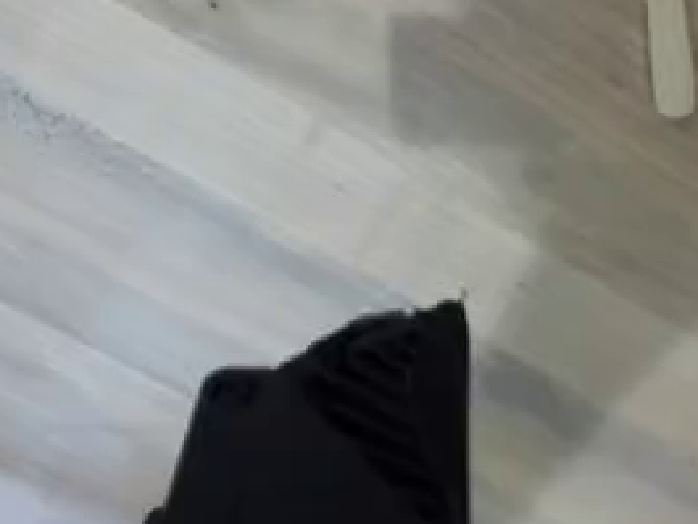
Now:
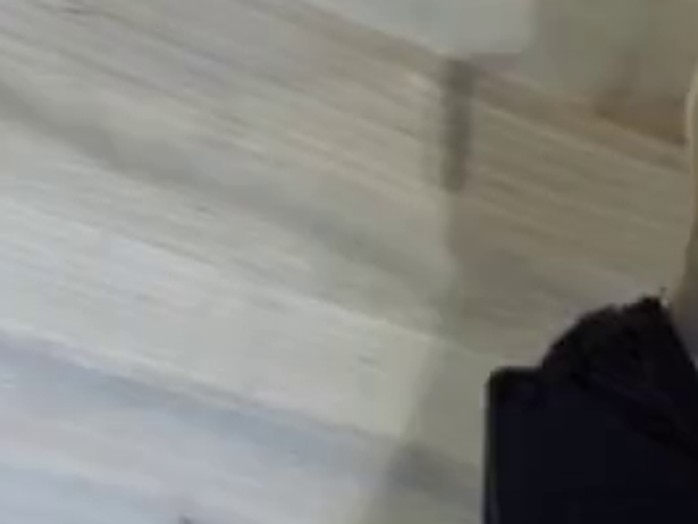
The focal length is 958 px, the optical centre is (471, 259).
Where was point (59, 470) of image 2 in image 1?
[219, 326]
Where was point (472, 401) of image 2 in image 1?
[605, 342]
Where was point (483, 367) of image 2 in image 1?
[623, 313]
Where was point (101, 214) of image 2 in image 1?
[320, 103]
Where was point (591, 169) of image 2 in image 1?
out of view
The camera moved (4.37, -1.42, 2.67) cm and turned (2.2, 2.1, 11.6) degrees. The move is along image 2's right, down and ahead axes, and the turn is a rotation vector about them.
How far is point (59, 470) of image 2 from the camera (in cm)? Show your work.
Same point in image 1: (219, 326)
Lens distortion: small
Corrected for the turn = (219, 326) rotated by (-2.2, -2.1, -11.6) degrees = (203, 417)
Shift in x = 203 − 59 = 144 px
Pixels from centre = 203 − 471 = -268 px
Depth = (focal length × move right − pixels from centre × move ahead) ÷ shift = (958 × 4.37 − (-268) × 2.67) ÷ 144 = (4186.46 − (-715.56)) ÷ 144 = 4902.02 ÷ 144 = 34.0 cm
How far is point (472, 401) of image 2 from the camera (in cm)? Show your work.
Same point in image 1: (605, 342)
Lens distortion: small
Corrected for the turn = (605, 342) rotated by (-2.2, -2.1, -11.6) degrees = (588, 353)
Shift in x = 588 − 472 = 116 px
Pixels from centre = 588 − 471 = 117 px
Depth = (focal length × move right − pixels from centre × move ahead) ÷ shift = (958 × 4.37 − 117 × 2.67) ÷ 116 = (4186.46 − 312.39) ÷ 116 = 3874.07 ÷ 116 = 33.4 cm
